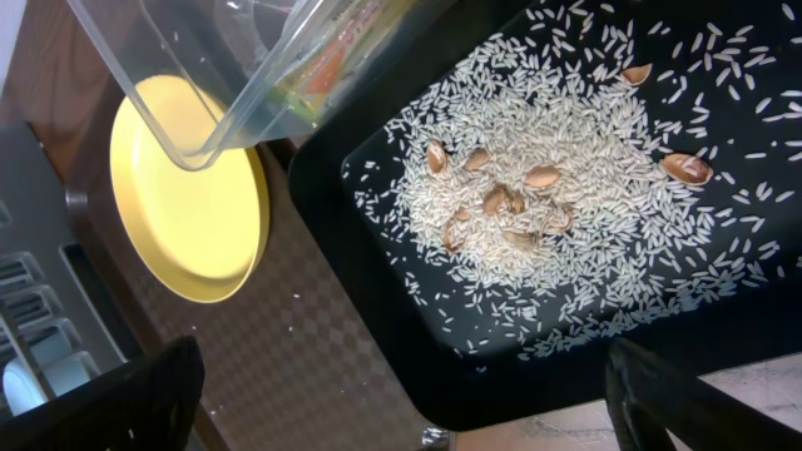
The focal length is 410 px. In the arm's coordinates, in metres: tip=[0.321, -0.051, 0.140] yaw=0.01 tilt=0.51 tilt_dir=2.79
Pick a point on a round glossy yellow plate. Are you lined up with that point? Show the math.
Round glossy yellow plate: at (196, 213)
Where the gripper would land: (522, 228)
Error right in the image: about -0.275 m
Error up in the image: about -0.023 m (as if seen from straight overhead; perspective puts the point's pixel above the landing spot)
Image right, in the arm's axes = (cos(yaw), sin(yaw)) = (cos(0.01), sin(0.01)) = (1.000, 0.010)
Image up, in the arm's axes = (-sin(yaw), cos(yaw)) = (-0.010, 1.000)
Move = error right * image right + error up * image up = -0.275 * (1.000, 0.010) + (-0.023) * (-0.010, 1.000) = (-0.275, -0.026) m
Goal = tip + move = (0.321, -0.051) + (-0.275, -0.026) = (0.046, -0.077) m
Length of the move = sqrt((-0.275)^2 + (-0.026)^2) = 0.276 m
Lined up (within 0.02 m)? 0.276 >= 0.02, so no
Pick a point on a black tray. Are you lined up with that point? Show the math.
Black tray: at (739, 331)
Where the gripper would land: (522, 228)
Error right in the image: about 0.098 m
Error up in the image: about -0.031 m
Image right, in the arm's axes = (cos(yaw), sin(yaw)) = (cos(0.01), sin(0.01)) = (1.000, 0.010)
Image up, in the arm's axes = (-sin(yaw), cos(yaw)) = (-0.010, 1.000)
Move = error right * image right + error up * image up = 0.098 * (1.000, 0.010) + (-0.031) * (-0.010, 1.000) = (0.098, -0.030) m
Goal = tip + move = (0.321, -0.051) + (0.098, -0.030) = (0.419, -0.081) m
Length of the move = sqrt(0.098^2 + (-0.030)^2) = 0.102 m
Lined up (within 0.02 m)? 0.102 >= 0.02, so no
